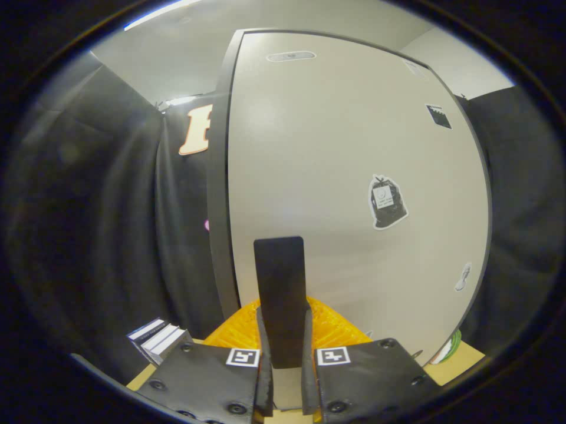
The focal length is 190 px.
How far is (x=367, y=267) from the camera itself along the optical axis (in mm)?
133

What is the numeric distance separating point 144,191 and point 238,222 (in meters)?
0.891

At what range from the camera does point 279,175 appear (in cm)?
14.0

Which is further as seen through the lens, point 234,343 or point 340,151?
point 340,151

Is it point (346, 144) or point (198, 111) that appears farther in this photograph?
point (198, 111)

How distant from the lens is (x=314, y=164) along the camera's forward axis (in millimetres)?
141

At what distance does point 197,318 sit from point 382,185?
3.215 feet

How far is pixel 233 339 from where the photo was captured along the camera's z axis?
71 mm

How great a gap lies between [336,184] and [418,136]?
0.116m

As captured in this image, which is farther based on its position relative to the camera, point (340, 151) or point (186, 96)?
point (186, 96)

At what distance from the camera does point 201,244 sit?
0.749 meters

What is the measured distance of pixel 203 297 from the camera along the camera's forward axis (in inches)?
28.89

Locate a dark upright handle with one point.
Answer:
[279,295]

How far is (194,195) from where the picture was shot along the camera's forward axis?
0.769 meters

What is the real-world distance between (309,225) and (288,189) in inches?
1.29

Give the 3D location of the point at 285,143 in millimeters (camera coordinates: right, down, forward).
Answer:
(2, -61, 142)

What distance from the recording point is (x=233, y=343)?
0.225 feet

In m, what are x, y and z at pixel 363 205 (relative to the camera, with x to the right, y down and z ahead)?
(0.061, -0.006, 0.138)
